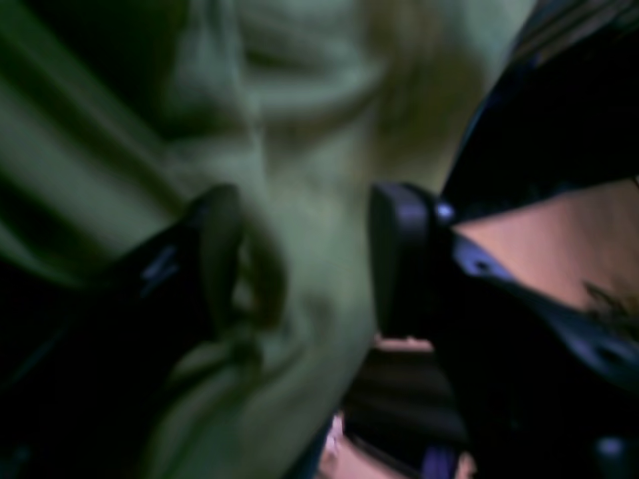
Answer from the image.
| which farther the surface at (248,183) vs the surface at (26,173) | The surface at (248,183) |
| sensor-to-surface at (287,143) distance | 21 cm |
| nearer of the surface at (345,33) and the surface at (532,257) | The surface at (345,33) |
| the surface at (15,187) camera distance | 13 cm |
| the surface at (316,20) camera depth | 23 cm |
